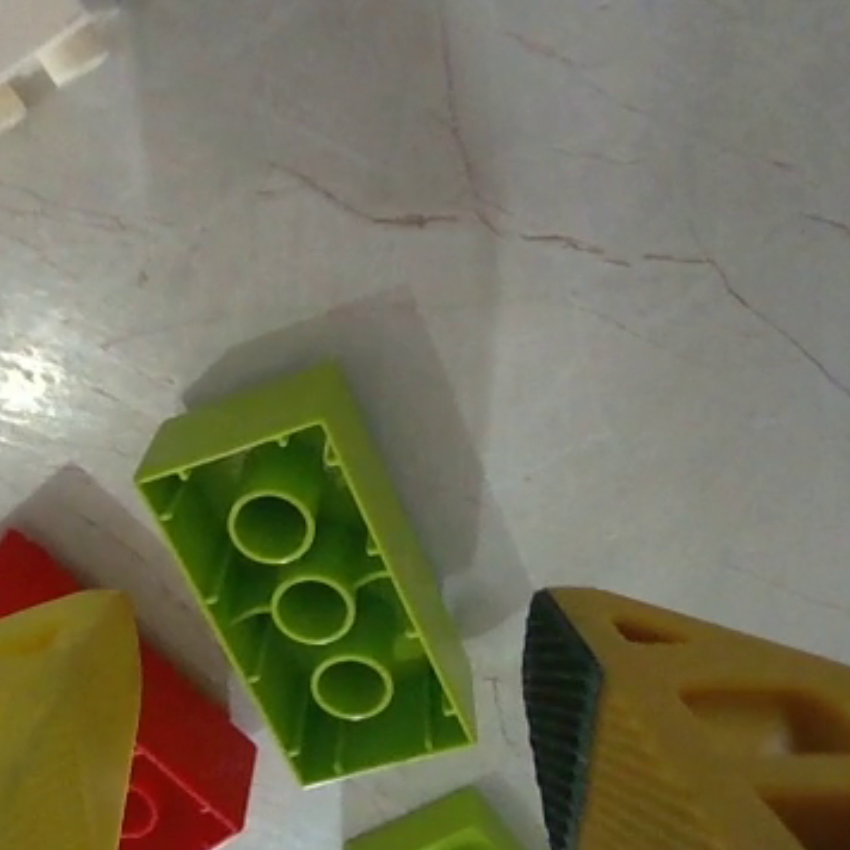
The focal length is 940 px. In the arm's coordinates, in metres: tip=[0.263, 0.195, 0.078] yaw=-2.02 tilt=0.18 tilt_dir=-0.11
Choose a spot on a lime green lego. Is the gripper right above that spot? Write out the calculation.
Lime green lego: at (268, 493)
Going straight down, the gripper lands at: (350, 431)
Gap right in the image ≈ -0.012 m
Gap up in the image ≈ -0.009 m
Image right, in the arm's axes = (cos(yaw), sin(yaw)) = (cos(-2.02), sin(-2.02)) = (-0.434, -0.901)
Image up, in the arm's axes = (-sin(yaw), cos(yaw)) = (0.901, -0.434)
Move = gap right × image right + gap up × image up = -0.012 × (-0.434, -0.901) + (-0.009) × (0.901, -0.434) = (-0.003, 0.015) m
Goal = tip + move = (0.263, 0.195) + (-0.003, 0.015) = (0.260, 0.210) m
Length of the move = √((-0.003)² + 0.015²) = 0.015 m
Lined up (within 0.02 m)? 0.015 < 0.02, so yes
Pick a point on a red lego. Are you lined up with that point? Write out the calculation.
Red lego: at (194, 762)
Going straight down, the gripper lands at: (350, 431)
Gap right in the image ≈ -0.027 m
Gap up in the image ≈ -0.066 m
Image right, in the arm's axes = (cos(yaw), sin(yaw)) = (cos(-2.02), sin(-2.02)) = (-0.434, -0.901)
Image up, in the arm's axes = (-sin(yaw), cos(yaw)) = (0.901, -0.434)
Move = gap right × image right + gap up × image up = -0.027 × (-0.434, -0.901) + (-0.066) × (0.901, -0.434) = (-0.048, 0.053) m
Goal = tip + move = (0.263, 0.195) + (-0.048, 0.053) = (0.215, 0.248) m
Length of the move = √((-0.048)² + 0.053²) = 0.072 m
Lined up (within 0.02 m)? 0.072 ≥ 0.02, so no
